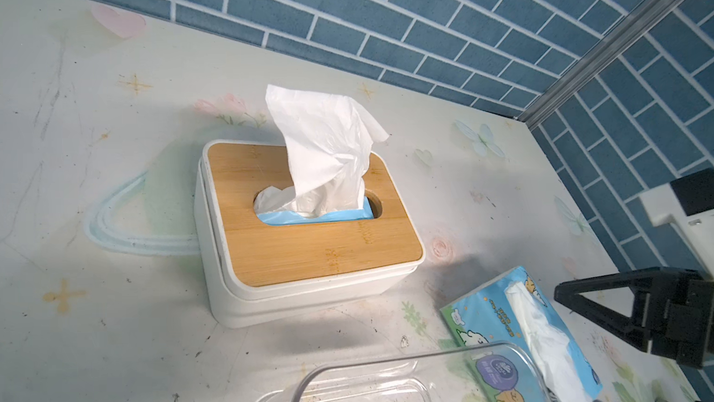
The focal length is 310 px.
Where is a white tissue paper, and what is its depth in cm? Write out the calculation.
Pixel: (328, 128)
Edges: (316, 216), (329, 94)
Span in the image = √((329 - 316)² + (216 - 94)²) = 123 px
Real span ≈ 8.0 cm
Distance from the camera = focal length · real span / span in the image = 310 · 8.0 / 123 = 20.2 cm
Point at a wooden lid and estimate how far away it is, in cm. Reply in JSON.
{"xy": [297, 252], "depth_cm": 22.3}
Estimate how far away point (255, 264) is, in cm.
20.5
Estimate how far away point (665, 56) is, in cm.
55.4
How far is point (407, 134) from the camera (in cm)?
48.7
